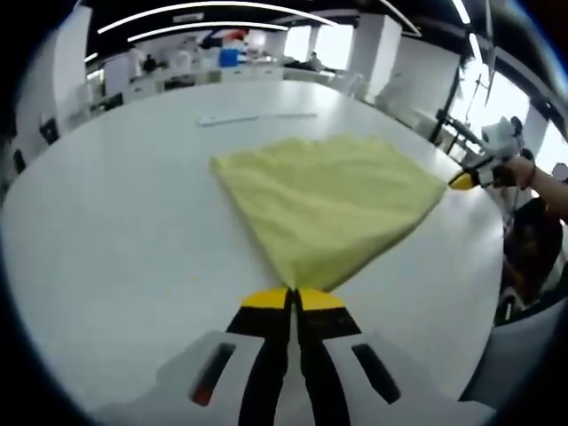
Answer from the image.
(1) camera distance: point (160, 257) less than point (152, 105)?
Solution: Yes
(2) camera distance: point (316, 217) less than point (300, 97)?
Solution: Yes
(3) camera distance: point (144, 180) less than point (312, 74)?
Solution: Yes
(4) What depth does the camera see point (279, 140) at? In inches, please. A rough figure will do. Tell me briefly.
Solution: Estimated at 12 in.
(5) Give me the direct distance from point (300, 97) to point (316, 217). In inches, please. A rough figure will do. Answer in a sentence.
Solution: It's about 23 in.
